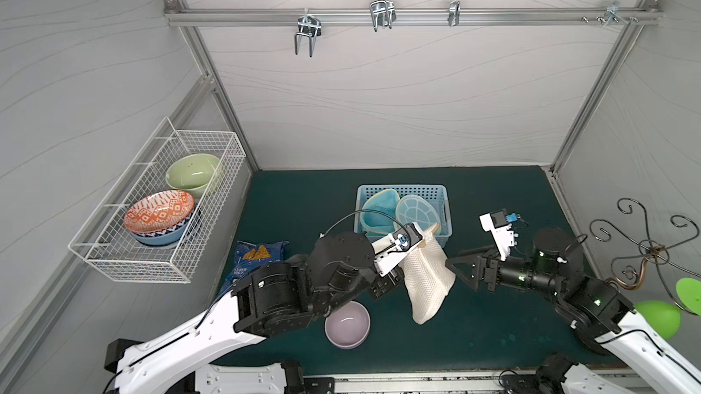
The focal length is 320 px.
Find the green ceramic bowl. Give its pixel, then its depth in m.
(194, 173), 0.752 m
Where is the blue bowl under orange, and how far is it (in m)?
(174, 234), 0.586 m
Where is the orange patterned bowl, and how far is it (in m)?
(175, 205), 0.659 m
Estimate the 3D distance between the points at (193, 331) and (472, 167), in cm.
104.7
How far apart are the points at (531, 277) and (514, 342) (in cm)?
37.8
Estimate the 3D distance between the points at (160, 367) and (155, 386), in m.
0.023
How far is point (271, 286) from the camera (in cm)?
39.2
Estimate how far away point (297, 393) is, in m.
0.667
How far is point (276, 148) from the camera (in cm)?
118.4
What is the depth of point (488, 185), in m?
1.206
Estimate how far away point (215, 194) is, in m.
0.687
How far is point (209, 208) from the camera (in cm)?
67.0
